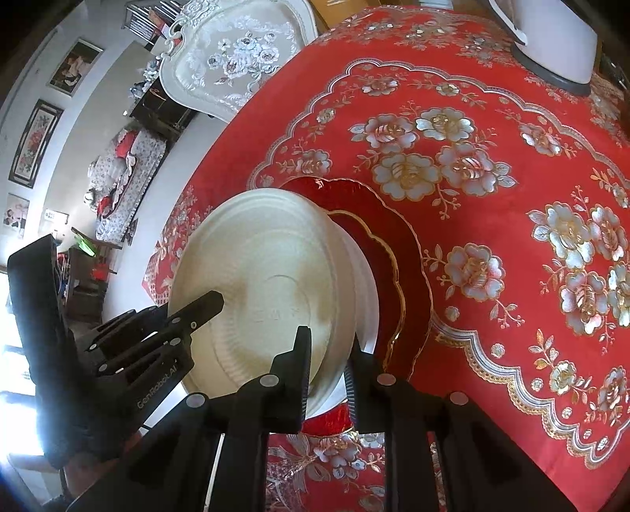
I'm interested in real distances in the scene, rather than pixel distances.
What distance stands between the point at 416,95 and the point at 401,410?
297 mm

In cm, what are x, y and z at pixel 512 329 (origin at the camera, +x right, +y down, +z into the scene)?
(14.3, 4.4, 13.7)

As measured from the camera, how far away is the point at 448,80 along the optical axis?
0.631 ft

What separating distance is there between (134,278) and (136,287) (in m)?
0.140

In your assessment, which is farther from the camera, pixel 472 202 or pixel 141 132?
pixel 141 132

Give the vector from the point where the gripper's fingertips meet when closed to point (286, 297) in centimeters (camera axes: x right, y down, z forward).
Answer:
(-2.5, -1.8, 3.6)

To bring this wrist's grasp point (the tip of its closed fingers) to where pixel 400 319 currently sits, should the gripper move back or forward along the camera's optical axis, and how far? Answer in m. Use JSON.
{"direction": "forward", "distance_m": 0.019}

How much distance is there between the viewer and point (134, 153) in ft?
6.662

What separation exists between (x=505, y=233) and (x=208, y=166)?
42.9cm

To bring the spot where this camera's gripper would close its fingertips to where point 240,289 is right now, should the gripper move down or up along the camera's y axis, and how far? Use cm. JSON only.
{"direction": "up", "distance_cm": 2.3}

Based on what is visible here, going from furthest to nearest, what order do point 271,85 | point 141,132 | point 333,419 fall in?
point 141,132 > point 271,85 > point 333,419

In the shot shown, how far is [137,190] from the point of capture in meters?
2.316

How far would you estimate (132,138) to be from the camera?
6.426ft

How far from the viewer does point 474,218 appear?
6.50 inches

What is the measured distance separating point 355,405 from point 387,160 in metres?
0.211

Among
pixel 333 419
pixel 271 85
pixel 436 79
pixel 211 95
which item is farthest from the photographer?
pixel 211 95

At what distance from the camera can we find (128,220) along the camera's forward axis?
2439mm

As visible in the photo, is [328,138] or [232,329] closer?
[232,329]

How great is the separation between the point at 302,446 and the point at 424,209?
0.809 feet

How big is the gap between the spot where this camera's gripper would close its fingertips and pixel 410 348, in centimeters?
5.8

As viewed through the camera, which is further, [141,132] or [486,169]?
[141,132]

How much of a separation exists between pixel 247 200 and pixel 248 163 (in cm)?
19.8

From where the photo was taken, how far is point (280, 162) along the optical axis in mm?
273

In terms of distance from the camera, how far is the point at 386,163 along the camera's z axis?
0.688 ft

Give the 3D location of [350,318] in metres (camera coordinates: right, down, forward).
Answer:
(0.013, 0.021, 0.105)

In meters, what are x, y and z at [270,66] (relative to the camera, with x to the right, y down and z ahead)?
(-0.154, -0.622, 0.529)

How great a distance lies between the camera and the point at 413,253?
0.145 meters
